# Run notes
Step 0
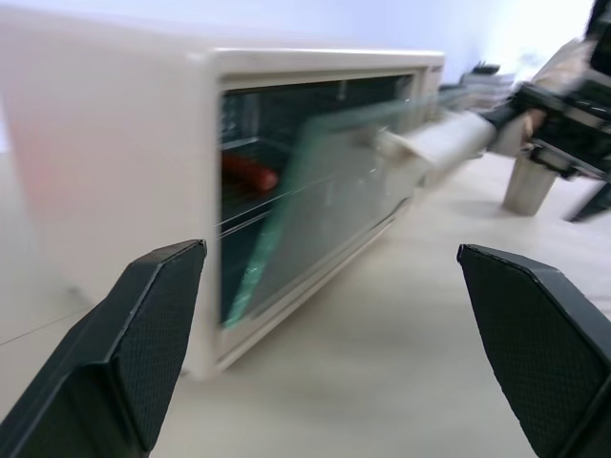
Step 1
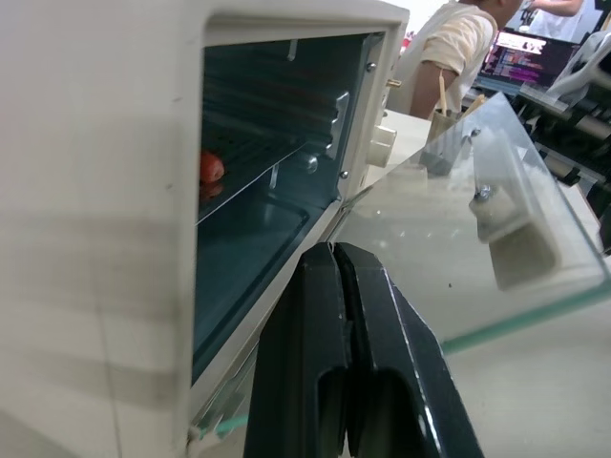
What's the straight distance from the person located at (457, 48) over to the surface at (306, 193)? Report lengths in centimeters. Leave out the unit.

86

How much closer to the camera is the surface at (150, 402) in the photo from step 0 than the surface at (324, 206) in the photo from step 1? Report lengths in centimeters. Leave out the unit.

31

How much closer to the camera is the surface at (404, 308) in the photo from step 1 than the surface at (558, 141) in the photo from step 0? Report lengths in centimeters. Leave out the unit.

19

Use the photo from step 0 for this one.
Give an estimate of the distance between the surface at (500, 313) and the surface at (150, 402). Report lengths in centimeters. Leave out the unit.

7

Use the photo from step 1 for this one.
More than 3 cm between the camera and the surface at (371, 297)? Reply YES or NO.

YES.

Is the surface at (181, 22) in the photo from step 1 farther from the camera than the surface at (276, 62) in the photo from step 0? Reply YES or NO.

NO.

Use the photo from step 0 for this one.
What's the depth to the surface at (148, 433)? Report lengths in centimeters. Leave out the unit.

7

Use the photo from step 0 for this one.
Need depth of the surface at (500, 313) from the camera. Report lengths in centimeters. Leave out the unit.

8

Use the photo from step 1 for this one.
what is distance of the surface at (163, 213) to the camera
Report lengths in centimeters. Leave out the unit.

9

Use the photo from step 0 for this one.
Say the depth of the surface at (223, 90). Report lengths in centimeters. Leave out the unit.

14

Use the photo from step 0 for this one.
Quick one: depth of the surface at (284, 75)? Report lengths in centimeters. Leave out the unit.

17

